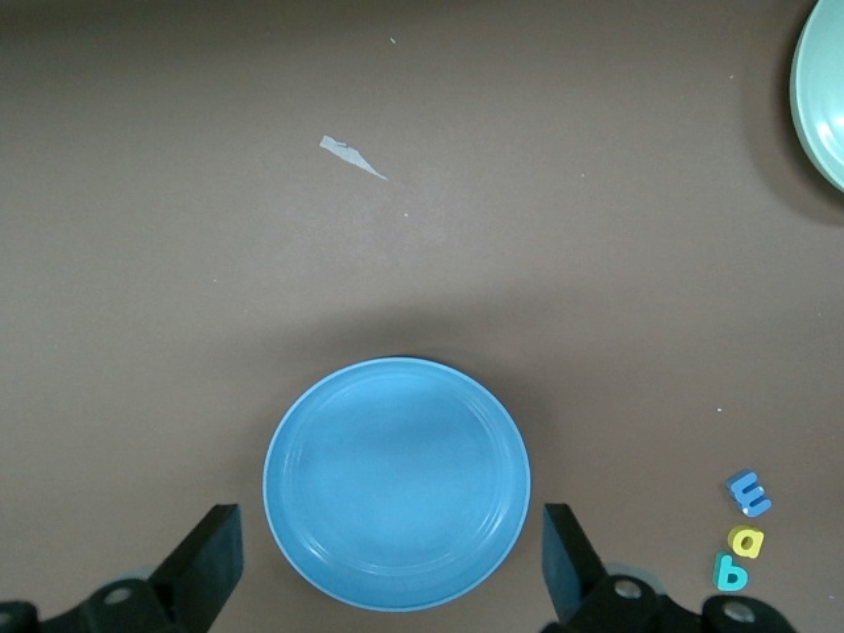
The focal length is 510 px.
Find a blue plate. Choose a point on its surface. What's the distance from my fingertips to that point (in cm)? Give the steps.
Where the fingertips would meet: at (394, 515), depth ≈ 16.4 cm
Blue plate: at (397, 471), depth ≈ 39.7 cm
Forward = object depth - fingertip depth = 39.7 - 16.4 = 23.3 cm
Right of the fingertips ≈ -1.2 cm
Down from the fingertips ≈ 5.4 cm
Total distance = √(forward² + right² + down²) = √(23.3² + (-1.2)² + 5.4²) = 23.9 cm
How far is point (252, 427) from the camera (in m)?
0.393
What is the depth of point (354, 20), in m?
0.366
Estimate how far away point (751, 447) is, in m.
0.419
